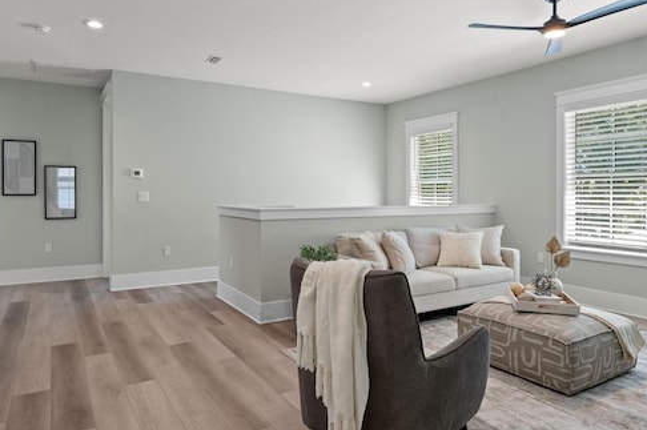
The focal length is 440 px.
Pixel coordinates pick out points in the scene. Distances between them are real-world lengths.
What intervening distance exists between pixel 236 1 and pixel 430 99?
4.18 meters

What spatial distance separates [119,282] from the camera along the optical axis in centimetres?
555

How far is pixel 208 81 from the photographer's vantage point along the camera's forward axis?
6123 millimetres

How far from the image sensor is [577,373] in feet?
9.07

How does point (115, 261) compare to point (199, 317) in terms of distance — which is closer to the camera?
point (199, 317)

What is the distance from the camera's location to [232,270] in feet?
16.0

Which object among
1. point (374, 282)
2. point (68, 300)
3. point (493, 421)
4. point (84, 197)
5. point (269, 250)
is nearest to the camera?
point (374, 282)

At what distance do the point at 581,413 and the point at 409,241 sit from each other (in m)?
2.48

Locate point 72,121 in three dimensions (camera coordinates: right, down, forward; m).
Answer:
(-3.67, -1.36, 6.29)

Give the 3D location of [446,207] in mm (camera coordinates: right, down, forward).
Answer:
(1534, -105, 5574)

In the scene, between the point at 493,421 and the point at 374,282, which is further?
the point at 493,421

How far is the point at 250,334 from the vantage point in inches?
154

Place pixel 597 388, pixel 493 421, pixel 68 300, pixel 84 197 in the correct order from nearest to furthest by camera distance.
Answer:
pixel 493 421
pixel 597 388
pixel 68 300
pixel 84 197

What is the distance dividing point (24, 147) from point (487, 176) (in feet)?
21.1

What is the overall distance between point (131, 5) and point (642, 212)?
5213mm

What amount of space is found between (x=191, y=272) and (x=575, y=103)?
17.0ft

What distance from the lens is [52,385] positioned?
2.86 metres

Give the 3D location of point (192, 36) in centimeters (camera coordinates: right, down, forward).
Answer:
(-131, -178, 431)

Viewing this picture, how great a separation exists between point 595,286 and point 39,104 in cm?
744

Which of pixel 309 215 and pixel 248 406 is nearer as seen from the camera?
pixel 248 406

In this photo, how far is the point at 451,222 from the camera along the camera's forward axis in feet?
18.5

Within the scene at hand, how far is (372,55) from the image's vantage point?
5007 millimetres

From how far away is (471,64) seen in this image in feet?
17.7
